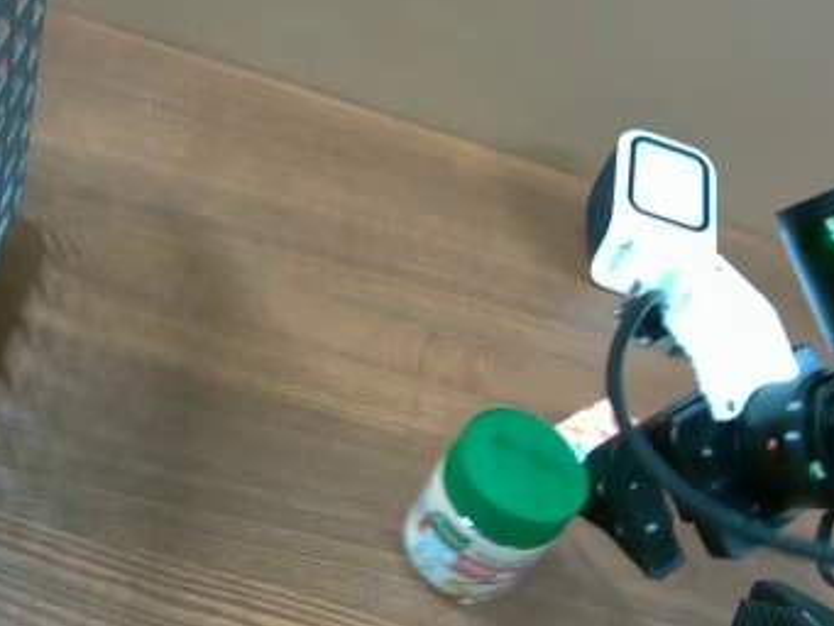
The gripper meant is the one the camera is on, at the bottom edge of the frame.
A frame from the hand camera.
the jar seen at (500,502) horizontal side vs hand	right
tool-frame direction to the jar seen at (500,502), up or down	down
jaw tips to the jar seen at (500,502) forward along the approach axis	0.22 metres
